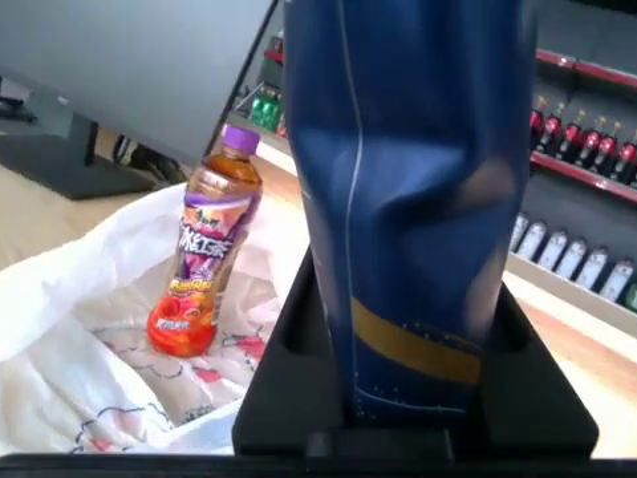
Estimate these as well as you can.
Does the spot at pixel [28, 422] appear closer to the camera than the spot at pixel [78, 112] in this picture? yes
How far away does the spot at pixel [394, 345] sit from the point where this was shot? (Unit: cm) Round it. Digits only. 6
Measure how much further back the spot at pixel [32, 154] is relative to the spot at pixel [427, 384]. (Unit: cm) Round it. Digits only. 70
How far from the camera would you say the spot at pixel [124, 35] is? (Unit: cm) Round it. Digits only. 70
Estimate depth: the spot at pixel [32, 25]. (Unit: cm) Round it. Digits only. 74
